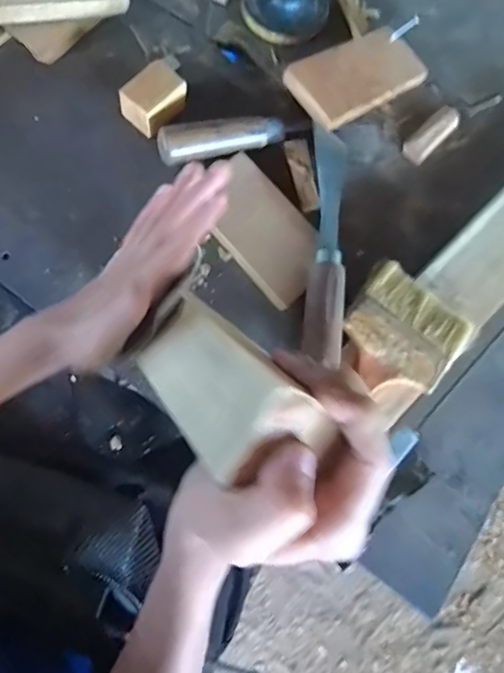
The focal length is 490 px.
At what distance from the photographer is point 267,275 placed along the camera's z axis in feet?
1.418

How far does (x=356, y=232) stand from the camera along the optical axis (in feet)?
1.534

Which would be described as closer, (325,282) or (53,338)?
(53,338)

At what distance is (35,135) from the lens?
430mm

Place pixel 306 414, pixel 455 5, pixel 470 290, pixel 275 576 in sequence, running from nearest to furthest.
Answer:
1. pixel 306 414
2. pixel 470 290
3. pixel 455 5
4. pixel 275 576

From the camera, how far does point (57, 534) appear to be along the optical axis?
0.315 meters

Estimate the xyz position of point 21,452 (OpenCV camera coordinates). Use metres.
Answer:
(-0.179, 0.088, 0.376)

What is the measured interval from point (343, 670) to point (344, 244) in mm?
1010

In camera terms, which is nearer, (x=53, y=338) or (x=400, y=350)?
(x=53, y=338)

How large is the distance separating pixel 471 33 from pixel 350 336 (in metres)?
0.391

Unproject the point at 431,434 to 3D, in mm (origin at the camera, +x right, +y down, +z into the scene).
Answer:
(145, 77, 437)

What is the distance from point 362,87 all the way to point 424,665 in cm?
116.5

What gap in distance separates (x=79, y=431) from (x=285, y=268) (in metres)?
0.250

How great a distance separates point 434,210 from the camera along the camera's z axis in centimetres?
48.8

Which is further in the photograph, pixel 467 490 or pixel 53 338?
pixel 467 490

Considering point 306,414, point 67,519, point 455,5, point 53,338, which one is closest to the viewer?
point 306,414

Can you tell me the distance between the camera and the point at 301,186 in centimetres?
45.2

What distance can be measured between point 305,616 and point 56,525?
952mm

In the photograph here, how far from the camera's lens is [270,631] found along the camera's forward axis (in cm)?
109.8

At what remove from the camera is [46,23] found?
426 mm

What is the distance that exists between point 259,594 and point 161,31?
3.498 ft

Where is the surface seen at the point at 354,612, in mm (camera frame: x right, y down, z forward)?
(210, 575, 1151)

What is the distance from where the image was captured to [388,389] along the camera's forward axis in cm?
41.8
